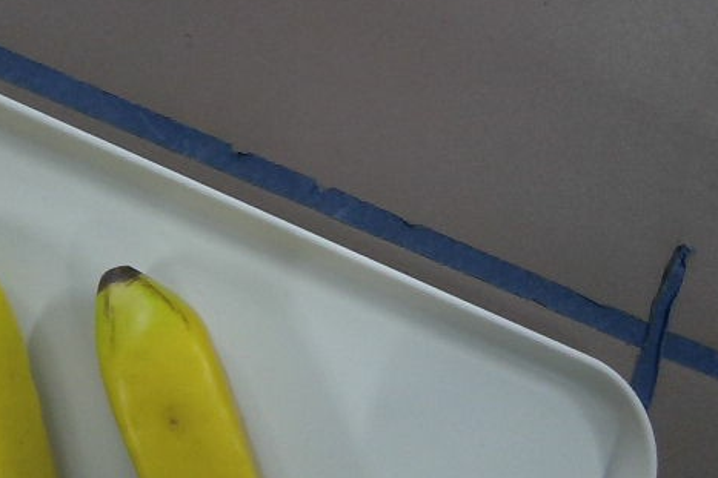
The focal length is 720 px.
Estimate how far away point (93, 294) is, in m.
0.22
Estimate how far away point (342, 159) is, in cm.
24.6
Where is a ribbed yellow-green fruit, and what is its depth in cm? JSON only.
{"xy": [177, 414], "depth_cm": 19.4}
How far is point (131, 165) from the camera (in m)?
0.22
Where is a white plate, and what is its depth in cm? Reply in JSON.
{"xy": [402, 408], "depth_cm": 23.3}
